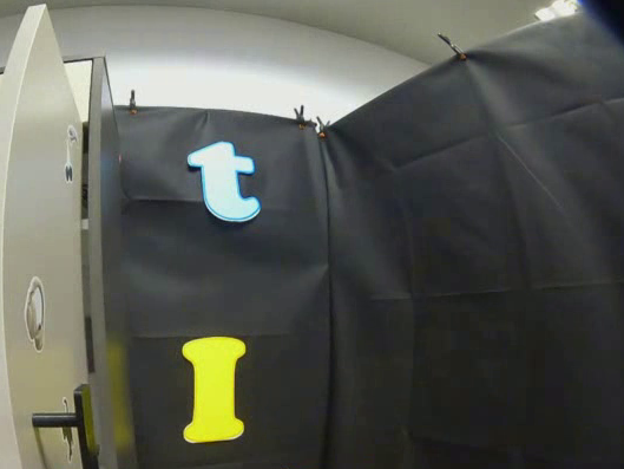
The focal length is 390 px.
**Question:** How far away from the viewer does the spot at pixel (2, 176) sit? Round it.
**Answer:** approx. 15 cm

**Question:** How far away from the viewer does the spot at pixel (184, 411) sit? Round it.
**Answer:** approx. 78 cm

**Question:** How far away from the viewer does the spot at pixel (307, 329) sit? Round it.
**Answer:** approx. 102 cm

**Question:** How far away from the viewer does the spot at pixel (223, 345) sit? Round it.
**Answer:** approx. 88 cm

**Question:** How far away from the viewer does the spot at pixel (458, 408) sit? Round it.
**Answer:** approx. 74 cm

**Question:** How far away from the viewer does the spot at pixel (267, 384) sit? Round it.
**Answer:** approx. 91 cm

